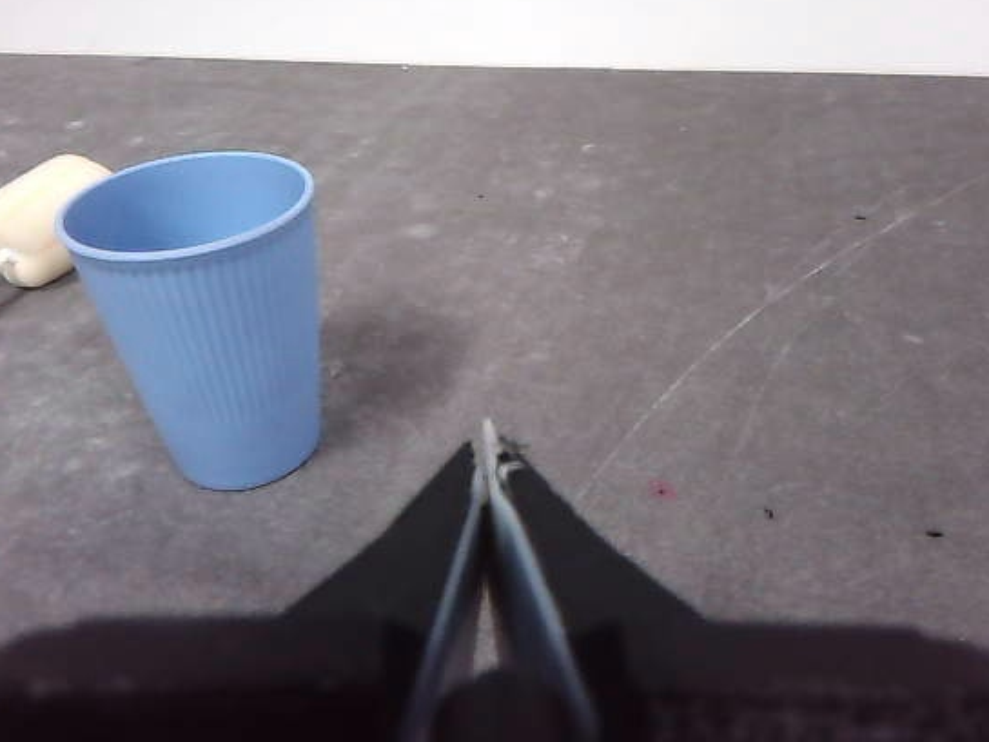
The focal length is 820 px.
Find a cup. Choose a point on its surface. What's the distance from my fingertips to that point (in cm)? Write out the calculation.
Where the fingertips would meet: at (487, 461), depth ~ 13.4 cm
Cup: at (233, 302), depth ~ 26.0 cm
Ahead = object depth - fingertip depth = 26.0 - 13.4 = 12.6 cm
Right of the fingertips ~ -8.1 cm
Down from the fingertips ~ -2.7 cm
Straight-line distance = sqrt(ahead**2 + right**2 + down**2) = sqrt(12.6**2 + (-8.1)**2 + (-2.7)**2) = 15.2 cm
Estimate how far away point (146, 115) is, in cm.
67.2
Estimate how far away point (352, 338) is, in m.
0.39
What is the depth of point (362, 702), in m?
0.05
